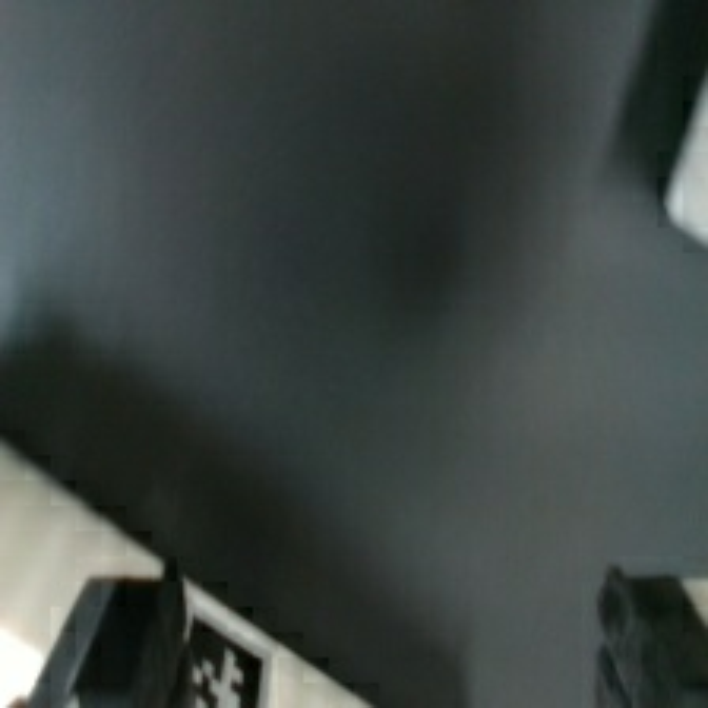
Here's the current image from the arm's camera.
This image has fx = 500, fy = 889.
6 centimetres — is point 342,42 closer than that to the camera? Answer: No.
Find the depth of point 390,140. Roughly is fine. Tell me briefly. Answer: Approximately 12 centimetres.
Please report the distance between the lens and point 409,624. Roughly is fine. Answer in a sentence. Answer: It's roughly 15 centimetres from the lens.
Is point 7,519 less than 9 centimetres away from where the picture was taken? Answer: No.
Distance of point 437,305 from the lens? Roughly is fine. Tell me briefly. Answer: Around 13 centimetres.
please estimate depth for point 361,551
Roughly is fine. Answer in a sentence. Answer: It's about 14 centimetres away.
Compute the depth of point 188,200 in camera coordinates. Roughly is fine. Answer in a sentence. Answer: It's 12 centimetres away.
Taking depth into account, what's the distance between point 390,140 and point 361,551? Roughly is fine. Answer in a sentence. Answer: They're about 6 centimetres apart.
